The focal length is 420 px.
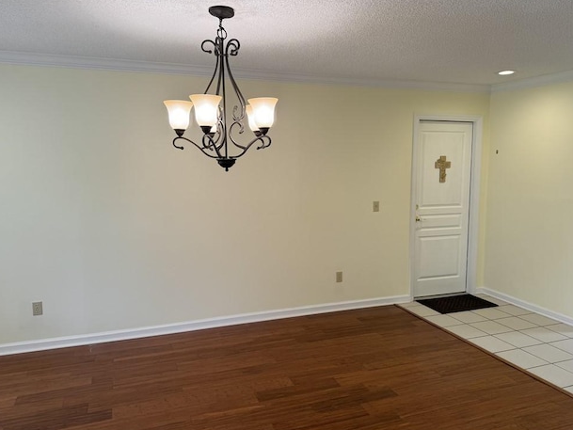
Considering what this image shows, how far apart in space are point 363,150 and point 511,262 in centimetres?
209

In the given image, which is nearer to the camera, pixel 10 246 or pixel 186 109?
pixel 186 109

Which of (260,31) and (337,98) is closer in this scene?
(260,31)

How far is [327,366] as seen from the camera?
3256mm

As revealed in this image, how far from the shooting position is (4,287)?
3.41m

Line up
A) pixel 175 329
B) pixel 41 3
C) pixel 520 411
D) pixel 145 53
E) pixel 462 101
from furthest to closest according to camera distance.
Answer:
1. pixel 462 101
2. pixel 175 329
3. pixel 145 53
4. pixel 520 411
5. pixel 41 3

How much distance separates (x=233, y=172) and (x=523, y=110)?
3121 mm

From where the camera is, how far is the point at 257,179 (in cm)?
400

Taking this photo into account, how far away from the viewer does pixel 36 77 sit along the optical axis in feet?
10.9

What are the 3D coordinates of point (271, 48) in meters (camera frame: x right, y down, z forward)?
(-0.11, -1.24, 3.09)

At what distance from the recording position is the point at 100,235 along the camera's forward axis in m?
3.61

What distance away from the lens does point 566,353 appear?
344 cm

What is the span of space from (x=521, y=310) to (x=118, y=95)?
4.51m

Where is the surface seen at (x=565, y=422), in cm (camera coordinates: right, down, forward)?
(170, 127, 254)

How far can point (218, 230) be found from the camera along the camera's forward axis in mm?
3939

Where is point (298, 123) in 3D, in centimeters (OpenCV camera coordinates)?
(12, -90, 410)

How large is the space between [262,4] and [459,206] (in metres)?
3.58

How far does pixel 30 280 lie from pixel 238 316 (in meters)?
1.82

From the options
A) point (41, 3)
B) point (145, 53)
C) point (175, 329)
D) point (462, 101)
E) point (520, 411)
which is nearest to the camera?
point (41, 3)

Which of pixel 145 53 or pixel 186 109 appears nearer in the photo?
pixel 186 109

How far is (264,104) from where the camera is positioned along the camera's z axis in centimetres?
234

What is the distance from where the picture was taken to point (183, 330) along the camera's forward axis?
3.92m

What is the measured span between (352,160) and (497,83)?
72.5 inches
